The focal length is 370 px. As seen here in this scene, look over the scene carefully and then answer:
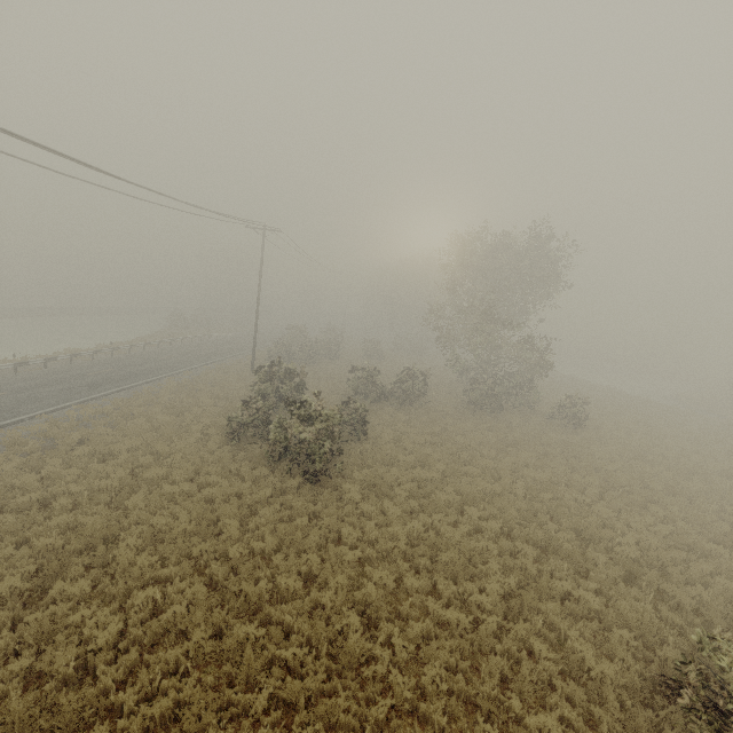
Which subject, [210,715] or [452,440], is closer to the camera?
[210,715]

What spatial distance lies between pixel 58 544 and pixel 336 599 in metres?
7.25

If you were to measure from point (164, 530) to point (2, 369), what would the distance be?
79.3 ft

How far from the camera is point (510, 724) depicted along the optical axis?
6.55 m

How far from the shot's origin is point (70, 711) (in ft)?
19.4

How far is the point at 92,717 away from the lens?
6.08 m

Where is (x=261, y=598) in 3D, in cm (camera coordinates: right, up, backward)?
(-251, -556, -879)

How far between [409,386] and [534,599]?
16506 mm

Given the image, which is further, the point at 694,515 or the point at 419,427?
the point at 419,427

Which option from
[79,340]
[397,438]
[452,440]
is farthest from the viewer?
[79,340]

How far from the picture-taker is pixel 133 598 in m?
8.23

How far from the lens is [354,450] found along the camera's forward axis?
57.9 ft

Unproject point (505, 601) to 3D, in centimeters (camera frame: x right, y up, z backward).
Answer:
(365, -618, -962)

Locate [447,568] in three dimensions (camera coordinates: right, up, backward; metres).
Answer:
(2.23, -5.59, -10.13)

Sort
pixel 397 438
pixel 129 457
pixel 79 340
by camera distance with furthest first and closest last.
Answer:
pixel 79 340
pixel 397 438
pixel 129 457

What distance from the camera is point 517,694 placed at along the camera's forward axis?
727 cm

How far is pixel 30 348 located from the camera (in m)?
34.7

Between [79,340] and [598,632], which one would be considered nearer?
[598,632]

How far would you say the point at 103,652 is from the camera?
23.3 feet

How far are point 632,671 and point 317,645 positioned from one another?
21.9ft

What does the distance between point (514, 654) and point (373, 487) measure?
7670mm
